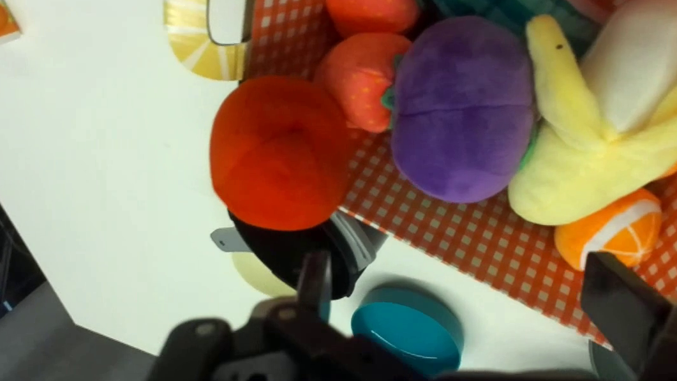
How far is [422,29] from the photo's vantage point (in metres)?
0.263

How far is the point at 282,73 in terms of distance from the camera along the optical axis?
291mm

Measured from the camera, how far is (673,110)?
6.77 inches

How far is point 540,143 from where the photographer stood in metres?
0.215

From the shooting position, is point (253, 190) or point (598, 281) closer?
point (598, 281)

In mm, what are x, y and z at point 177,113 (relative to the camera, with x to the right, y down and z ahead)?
(-152, -72, 454)

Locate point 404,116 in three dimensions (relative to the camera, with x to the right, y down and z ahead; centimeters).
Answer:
(3.1, -3.4, 21.7)

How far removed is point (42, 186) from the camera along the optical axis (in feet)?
2.090

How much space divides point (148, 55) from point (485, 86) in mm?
334

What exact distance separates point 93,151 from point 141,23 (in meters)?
0.200

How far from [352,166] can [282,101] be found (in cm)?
9.1

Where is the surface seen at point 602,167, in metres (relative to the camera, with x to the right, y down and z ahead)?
(0.114, -0.010, 0.198)

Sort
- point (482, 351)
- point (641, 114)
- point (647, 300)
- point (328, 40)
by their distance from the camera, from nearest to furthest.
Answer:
point (647, 300), point (641, 114), point (328, 40), point (482, 351)

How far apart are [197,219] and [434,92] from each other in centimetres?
39.6

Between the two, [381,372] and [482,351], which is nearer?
[381,372]

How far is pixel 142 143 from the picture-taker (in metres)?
0.500

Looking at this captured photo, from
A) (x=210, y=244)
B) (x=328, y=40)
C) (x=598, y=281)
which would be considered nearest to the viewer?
(x=598, y=281)

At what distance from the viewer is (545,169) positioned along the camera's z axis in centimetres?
21.7

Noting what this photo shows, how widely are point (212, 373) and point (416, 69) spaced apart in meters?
0.162

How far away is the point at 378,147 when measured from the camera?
0.315 m

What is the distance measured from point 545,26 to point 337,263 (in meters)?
0.214

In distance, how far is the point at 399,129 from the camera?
22.2cm

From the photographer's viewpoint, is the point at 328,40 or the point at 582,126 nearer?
the point at 582,126
